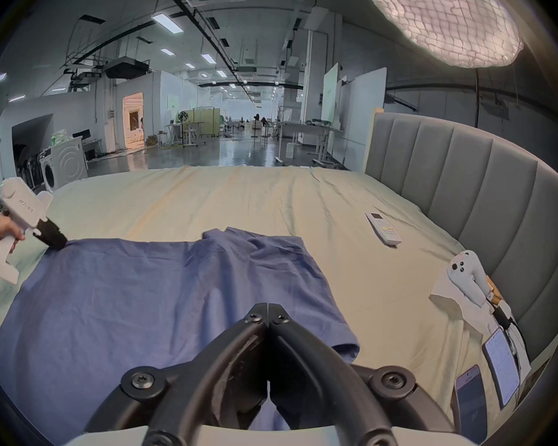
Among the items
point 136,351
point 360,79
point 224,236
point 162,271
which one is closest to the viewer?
point 136,351

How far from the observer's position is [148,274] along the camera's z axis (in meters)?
0.229

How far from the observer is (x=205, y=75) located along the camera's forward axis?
5.135 meters

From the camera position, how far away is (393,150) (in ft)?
2.154

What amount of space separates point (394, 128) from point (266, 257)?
787 mm

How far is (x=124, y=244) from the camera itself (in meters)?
0.269

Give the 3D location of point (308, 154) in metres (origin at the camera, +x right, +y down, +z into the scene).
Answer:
(0.725, -1.676, 4.221)

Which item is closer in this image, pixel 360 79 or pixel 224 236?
pixel 224 236

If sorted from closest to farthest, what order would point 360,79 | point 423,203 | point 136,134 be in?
point 423,203 < point 360,79 < point 136,134

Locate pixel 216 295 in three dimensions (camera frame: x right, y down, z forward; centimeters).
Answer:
(-8.1, 9.5, 21.8)

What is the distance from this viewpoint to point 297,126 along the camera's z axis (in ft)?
8.766

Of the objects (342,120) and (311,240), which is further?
(342,120)

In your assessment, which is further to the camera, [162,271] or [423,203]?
[423,203]

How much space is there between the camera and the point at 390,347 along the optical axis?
16.5cm

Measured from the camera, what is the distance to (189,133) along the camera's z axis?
4.536 meters

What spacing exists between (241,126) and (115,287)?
6.689 metres

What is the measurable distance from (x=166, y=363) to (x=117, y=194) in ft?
2.081

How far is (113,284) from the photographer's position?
0.193m

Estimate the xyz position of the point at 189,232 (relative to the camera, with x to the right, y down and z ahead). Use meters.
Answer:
(-0.179, 0.018, 0.336)

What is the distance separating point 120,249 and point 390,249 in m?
0.547

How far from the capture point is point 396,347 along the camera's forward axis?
0.165 metres

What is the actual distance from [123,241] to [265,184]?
1.492 ft

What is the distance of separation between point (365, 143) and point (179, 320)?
9.766 feet
